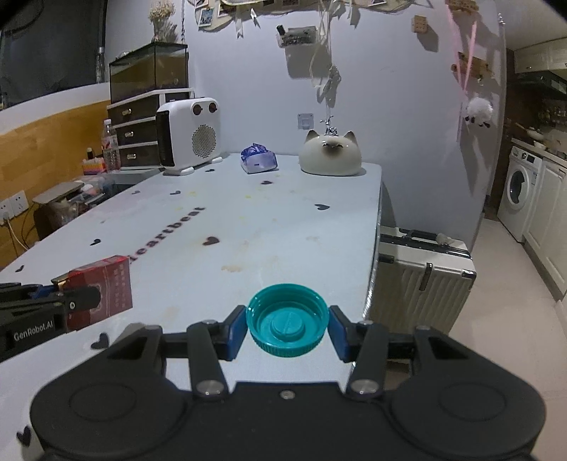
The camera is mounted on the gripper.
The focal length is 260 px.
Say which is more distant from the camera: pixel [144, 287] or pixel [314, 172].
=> pixel [314, 172]
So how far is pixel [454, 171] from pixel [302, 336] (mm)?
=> 870
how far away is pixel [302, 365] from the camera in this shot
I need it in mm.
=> 222
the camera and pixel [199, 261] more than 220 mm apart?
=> Yes
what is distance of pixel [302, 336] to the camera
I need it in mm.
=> 131
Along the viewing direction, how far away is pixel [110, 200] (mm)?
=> 619
